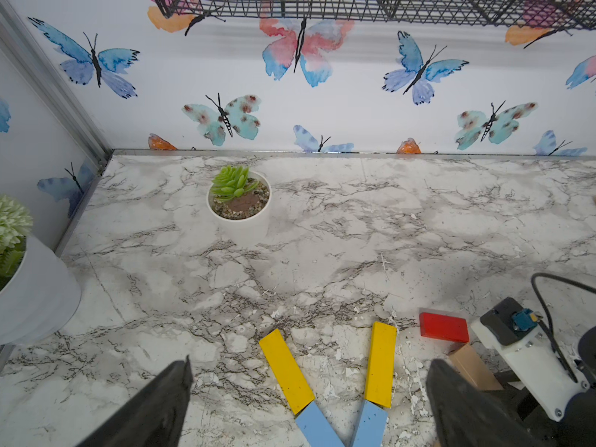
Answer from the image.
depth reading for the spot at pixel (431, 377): 0.088m
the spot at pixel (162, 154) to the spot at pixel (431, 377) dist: 0.578m
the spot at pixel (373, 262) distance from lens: 0.408m
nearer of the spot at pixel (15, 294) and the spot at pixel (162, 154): the spot at pixel (15, 294)
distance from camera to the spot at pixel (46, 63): 0.423m
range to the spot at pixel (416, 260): 0.410m
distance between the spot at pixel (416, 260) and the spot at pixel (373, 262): 0.073m
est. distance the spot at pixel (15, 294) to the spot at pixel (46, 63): 0.370m
